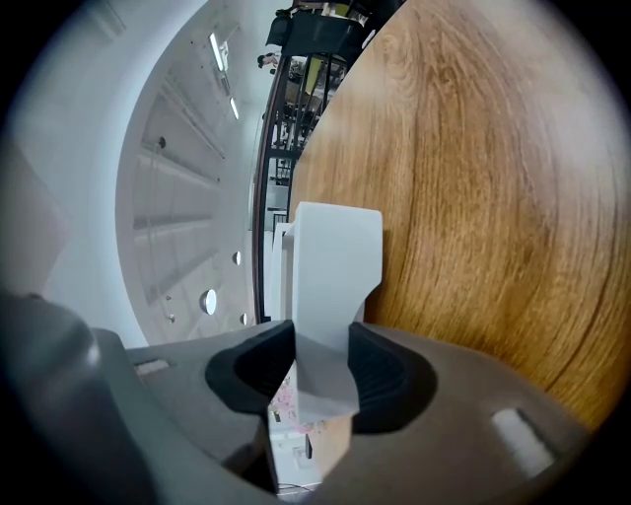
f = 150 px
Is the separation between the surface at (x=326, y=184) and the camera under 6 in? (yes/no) no
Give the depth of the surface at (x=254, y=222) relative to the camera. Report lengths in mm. approximately 1015 mm
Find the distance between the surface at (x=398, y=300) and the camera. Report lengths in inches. approximately 3.9 in
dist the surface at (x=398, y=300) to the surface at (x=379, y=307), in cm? approximately 3.1 cm
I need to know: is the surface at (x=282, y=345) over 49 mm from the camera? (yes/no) yes
